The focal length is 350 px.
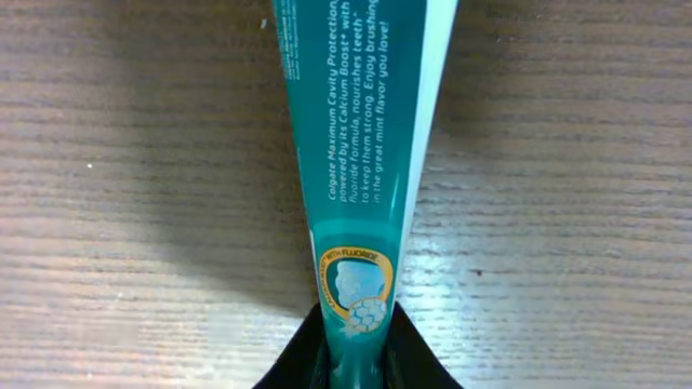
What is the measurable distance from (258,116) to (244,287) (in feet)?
0.152

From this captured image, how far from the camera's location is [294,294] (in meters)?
0.094

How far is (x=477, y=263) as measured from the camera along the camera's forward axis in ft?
0.294

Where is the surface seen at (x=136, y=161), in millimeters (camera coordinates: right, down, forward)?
(-47, -8, 78)

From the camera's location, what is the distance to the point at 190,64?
6.9cm

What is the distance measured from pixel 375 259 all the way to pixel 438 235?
3.0cm

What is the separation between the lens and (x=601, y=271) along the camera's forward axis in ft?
0.298

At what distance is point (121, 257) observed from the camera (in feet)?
0.292

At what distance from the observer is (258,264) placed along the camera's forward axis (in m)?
0.090

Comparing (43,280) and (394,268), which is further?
(43,280)

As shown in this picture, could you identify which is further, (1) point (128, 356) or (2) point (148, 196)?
(1) point (128, 356)

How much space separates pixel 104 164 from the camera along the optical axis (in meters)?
0.078

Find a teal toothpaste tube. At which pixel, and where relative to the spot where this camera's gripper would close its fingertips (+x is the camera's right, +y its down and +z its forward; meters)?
(362, 129), offset (0.003, -0.043, -0.044)

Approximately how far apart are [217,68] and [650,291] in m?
0.121

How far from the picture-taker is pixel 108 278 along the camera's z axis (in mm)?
92

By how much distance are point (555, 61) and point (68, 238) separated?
118 millimetres

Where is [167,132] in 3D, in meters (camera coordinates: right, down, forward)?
(-0.039, -0.014, 0.075)
